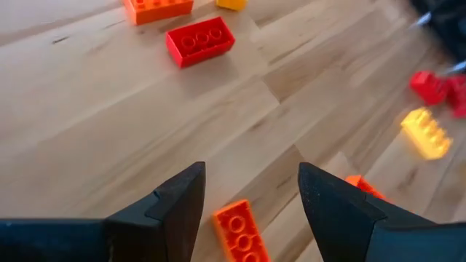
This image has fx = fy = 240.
The gripper-frame move from the fingertips to the red studded block near <199, 41> is 0.046 meters left, 0.062 meters up and 0.159 meters forward.
